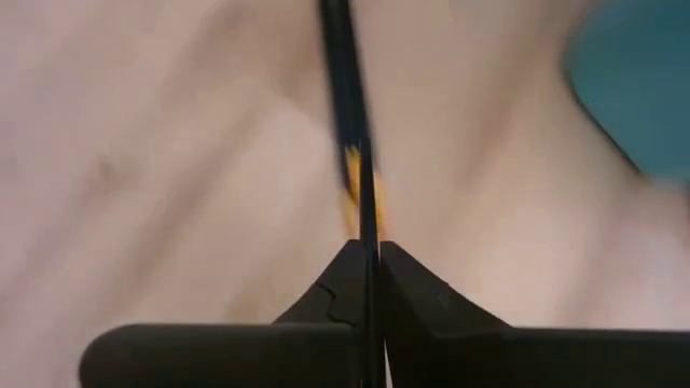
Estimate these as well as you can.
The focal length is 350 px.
1. What is the Euclidean distance between pixel [47, 213] and pixel [133, 263]?
A. 0.076m B. 0.248m C. 0.138m D. 0.042m
D.
2. what's the real distance pixel [477, 212] to pixel [303, 369]
A. 0.214m B. 0.329m
A.
3. What's nearer the camera in this picture, pixel [435, 182] or pixel [133, 263]?
A. pixel [435, 182] B. pixel [133, 263]
B.
